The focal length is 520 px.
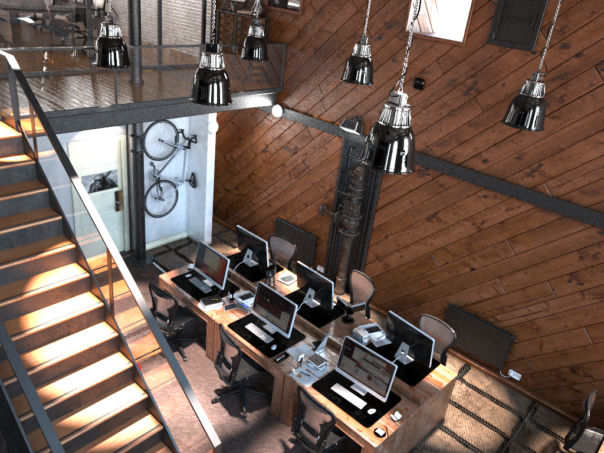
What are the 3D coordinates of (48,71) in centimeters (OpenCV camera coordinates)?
(-297, -182, 613)

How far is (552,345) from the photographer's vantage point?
7.07 metres

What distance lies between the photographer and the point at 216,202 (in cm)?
1127

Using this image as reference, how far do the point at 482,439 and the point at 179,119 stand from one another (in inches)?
277

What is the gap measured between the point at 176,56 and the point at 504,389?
6.67m

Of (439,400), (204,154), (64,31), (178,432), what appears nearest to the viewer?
(178,432)

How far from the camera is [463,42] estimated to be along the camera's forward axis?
6.79 meters

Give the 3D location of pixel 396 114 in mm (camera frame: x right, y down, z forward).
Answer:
(694, -829, 3859)

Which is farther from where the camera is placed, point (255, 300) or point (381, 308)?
point (381, 308)

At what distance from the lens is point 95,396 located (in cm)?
509

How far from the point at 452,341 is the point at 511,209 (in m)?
1.93

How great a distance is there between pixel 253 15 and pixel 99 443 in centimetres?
688

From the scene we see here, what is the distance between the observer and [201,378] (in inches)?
278

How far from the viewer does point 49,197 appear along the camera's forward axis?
5602 millimetres

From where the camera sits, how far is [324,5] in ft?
26.6

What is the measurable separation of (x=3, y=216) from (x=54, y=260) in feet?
2.22

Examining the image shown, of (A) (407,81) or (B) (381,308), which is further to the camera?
(B) (381,308)

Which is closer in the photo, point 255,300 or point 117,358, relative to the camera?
point 117,358

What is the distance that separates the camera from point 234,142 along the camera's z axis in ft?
34.0

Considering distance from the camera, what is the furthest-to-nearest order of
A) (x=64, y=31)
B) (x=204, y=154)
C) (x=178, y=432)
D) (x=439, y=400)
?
(x=204, y=154), (x=64, y=31), (x=439, y=400), (x=178, y=432)

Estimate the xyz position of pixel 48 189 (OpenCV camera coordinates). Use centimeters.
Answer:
(-270, -39, 557)

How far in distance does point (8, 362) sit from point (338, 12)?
6458 millimetres

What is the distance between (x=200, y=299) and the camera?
7344 millimetres
